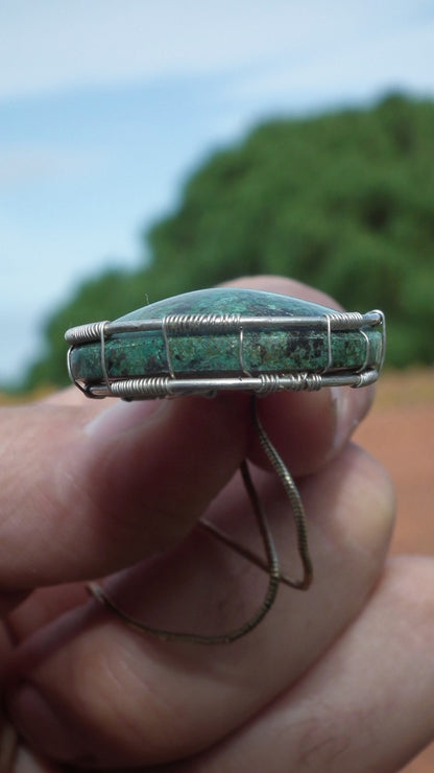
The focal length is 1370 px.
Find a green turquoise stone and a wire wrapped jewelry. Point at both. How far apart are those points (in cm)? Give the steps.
Green turquoise stone: pixel (226, 343), depth ~ 16.2 cm
Wire wrapped jewelry: pixel (231, 364), depth ~ 16.3 cm
Gap across the image ~ 0.3 cm
Depth gap = 16.3 - 16.2 = 0.1 cm
Straight-line distance = sqrt(gap across the image**2 + depth gap**2) = sqrt(0.3**2 + 0.1**2) = 0.3 cm
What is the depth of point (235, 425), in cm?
20.7
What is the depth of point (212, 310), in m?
0.166
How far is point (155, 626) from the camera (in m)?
0.241
